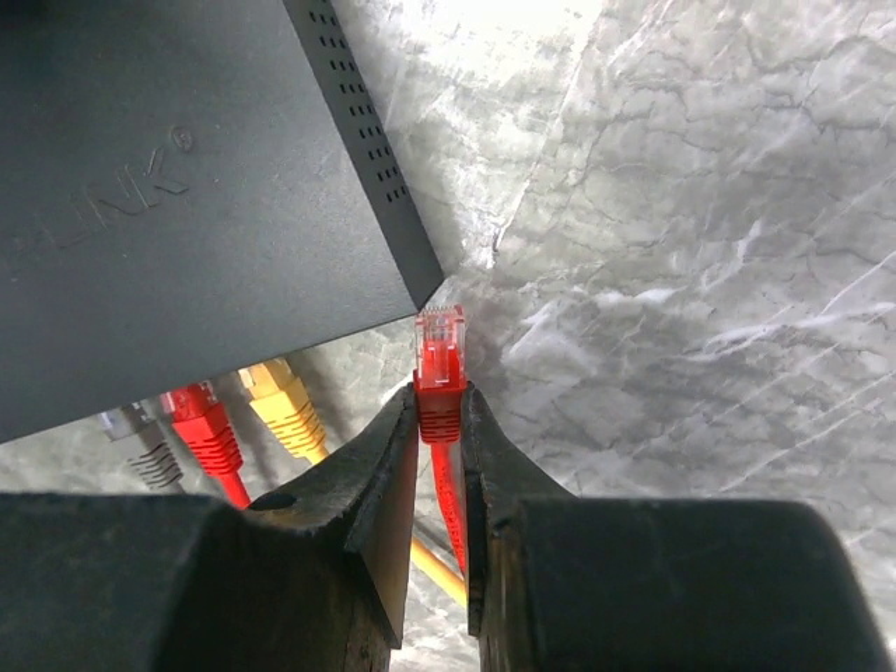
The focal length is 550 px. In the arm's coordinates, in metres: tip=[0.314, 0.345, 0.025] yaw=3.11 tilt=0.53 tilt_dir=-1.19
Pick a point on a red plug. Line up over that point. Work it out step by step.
Red plug: at (440, 347)
Where the gripper would land: (438, 402)
Gap right in the picture ~ 0.001 m
Gap up in the picture ~ 0.015 m
Picture right, in the arm's axes = (cos(yaw), sin(yaw)) = (cos(3.11), sin(3.11)) = (-1.000, 0.032)
Picture up, in the arm's axes = (-sin(yaw), cos(yaw)) = (-0.032, -1.000)
Move = gap right * picture right + gap up * picture up = 0.001 * (-1.000, 0.032) + 0.015 * (-0.032, -1.000) = (-0.001, -0.015) m
Goal = tip + move = (0.314, 0.345) + (-0.001, -0.015) = (0.313, 0.330) m
Length of the move = sqrt((-0.001)**2 + (-0.015)**2) = 0.015 m
Lined up before moving (within 0.02 m)? 0.015 < 0.02, so yes
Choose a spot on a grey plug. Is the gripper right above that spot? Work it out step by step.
Grey plug: at (140, 445)
Where the gripper would land: (438, 402)
Gap right in the picture ~ -0.099 m
Gap up in the picture ~ -0.026 m
Picture right, in the arm's axes = (cos(yaw), sin(yaw)) = (cos(3.11), sin(3.11)) = (-1.000, 0.032)
Picture up, in the arm's axes = (-sin(yaw), cos(yaw)) = (-0.032, -1.000)
Move = gap right * picture right + gap up * picture up = -0.099 * (-1.000, 0.032) + (-0.026) * (-0.032, -1.000) = (0.100, 0.023) m
Goal = tip + move = (0.314, 0.345) + (0.100, 0.023) = (0.414, 0.368) m
Length of the move = sqrt(0.100**2 + 0.023**2) = 0.103 m
Lined up (within 0.02 m)? 0.103 >= 0.02, so no
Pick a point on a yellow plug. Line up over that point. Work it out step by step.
Yellow plug: at (280, 398)
Where the gripper would land: (438, 402)
Gap right in the picture ~ -0.044 m
Gap up in the picture ~ -0.001 m
Picture right, in the arm's axes = (cos(yaw), sin(yaw)) = (cos(3.11), sin(3.11)) = (-1.000, 0.032)
Picture up, in the arm's axes = (-sin(yaw), cos(yaw)) = (-0.032, -1.000)
Move = gap right * picture right + gap up * picture up = -0.044 * (-1.000, 0.032) + (-0.001) * (-0.032, -1.000) = (0.044, 0.000) m
Goal = tip + move = (0.314, 0.345) + (0.044, 0.000) = (0.358, 0.345) m
Length of the move = sqrt(0.044**2 + 0.000**2) = 0.044 m
Lined up before moving (within 0.02 m)? 0.044 >= 0.02, so no
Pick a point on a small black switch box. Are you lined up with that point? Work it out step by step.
Small black switch box: at (168, 182)
Where the gripper would land: (438, 402)
Gap right in the picture ~ -0.058 m
Gap up in the picture ~ 0.059 m
Picture right, in the arm's axes = (cos(yaw), sin(yaw)) = (cos(3.11), sin(3.11)) = (-1.000, 0.032)
Picture up, in the arm's axes = (-sin(yaw), cos(yaw)) = (-0.032, -1.000)
Move = gap right * picture right + gap up * picture up = -0.058 * (-1.000, 0.032) + 0.059 * (-0.032, -1.000) = (0.056, -0.061) m
Goal = tip + move = (0.314, 0.345) + (0.056, -0.061) = (0.370, 0.284) m
Length of the move = sqrt(0.056**2 + (-0.061)**2) = 0.083 m
Lined up (within 0.02 m)? 0.083 >= 0.02, so no
